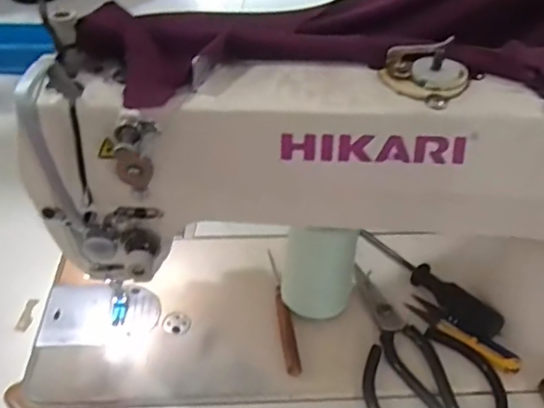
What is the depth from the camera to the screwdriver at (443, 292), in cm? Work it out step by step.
Opposite edges: (360, 235), (501, 329)
Actual size across the view ~ 15.0 cm
Size in pixels = sqrt((501 - 360)**2 + (329 - 235)**2) = 169 px
Focal length ~ 570 px
Depth = focal length * actual size / size in pixels = 570 * 15.0 / 169 = 50.6 cm
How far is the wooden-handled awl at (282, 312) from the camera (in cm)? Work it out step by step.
Opposite edges: (269, 249), (295, 376)
Actual size across the view ~ 11.1 cm
Size in pixels = sqrt((295 - 269)**2 + (376 - 249)**2) = 130 px
Depth = focal length * actual size / size in pixels = 570 * 11.1 / 130 = 48.7 cm
